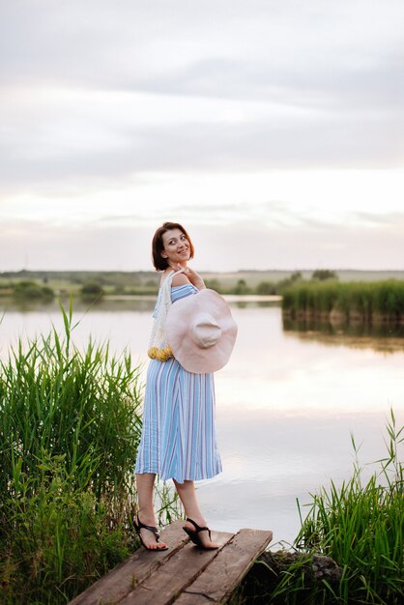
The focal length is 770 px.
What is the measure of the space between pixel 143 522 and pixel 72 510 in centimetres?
31

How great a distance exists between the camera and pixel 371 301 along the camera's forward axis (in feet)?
71.7

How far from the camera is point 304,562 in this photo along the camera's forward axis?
3344 millimetres

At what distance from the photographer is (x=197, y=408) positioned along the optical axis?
3303 mm

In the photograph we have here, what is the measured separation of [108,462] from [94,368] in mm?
498

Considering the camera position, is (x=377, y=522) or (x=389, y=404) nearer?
(x=377, y=522)

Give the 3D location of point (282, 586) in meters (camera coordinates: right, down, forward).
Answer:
(0.35, 1.24, 3.38)

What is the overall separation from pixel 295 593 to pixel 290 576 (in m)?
0.10

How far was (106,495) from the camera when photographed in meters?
4.01

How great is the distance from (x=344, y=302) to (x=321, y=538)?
1931 centimetres

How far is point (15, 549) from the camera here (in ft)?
10.6

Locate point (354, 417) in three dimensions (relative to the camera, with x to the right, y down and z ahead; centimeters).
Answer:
(188, 141, 952)

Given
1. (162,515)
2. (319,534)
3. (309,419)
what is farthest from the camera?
(309,419)

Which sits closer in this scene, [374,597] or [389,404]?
[374,597]

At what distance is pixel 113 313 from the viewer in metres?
38.4

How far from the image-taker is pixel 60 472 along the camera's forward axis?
3.52 m

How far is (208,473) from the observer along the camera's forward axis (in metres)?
3.32

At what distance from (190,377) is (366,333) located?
17.2 meters

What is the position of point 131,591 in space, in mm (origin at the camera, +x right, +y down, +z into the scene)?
(-257, 1060, 2826)

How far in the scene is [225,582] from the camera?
2949 mm

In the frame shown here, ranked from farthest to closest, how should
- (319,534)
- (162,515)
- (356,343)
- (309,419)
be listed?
(356,343) > (309,419) > (162,515) > (319,534)

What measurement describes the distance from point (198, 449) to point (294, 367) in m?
11.4

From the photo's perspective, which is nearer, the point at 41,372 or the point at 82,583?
the point at 82,583
